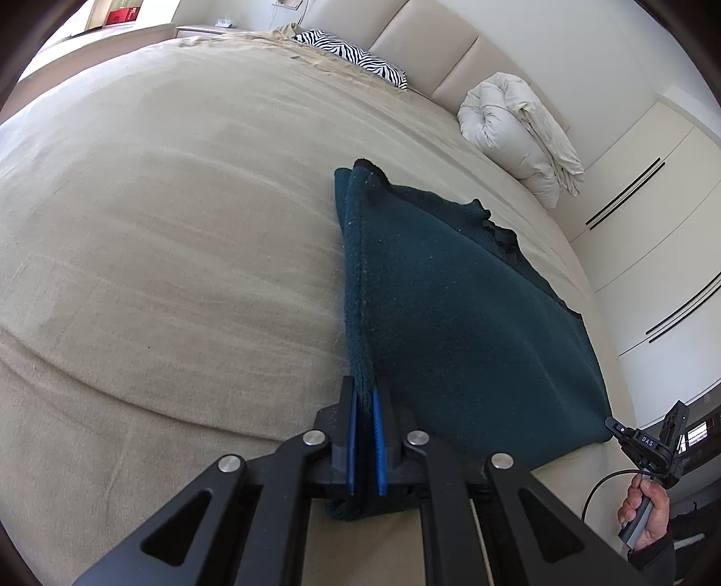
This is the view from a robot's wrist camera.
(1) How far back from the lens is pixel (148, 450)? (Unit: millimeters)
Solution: 67mm
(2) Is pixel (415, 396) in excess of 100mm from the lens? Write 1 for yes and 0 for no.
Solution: 1
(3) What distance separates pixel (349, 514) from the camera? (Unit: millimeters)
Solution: 88mm
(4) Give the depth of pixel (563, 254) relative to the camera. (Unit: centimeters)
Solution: 76.8cm
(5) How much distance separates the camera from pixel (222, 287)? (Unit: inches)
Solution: 4.6in
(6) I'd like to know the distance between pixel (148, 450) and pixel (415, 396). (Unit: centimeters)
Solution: 12.7cm
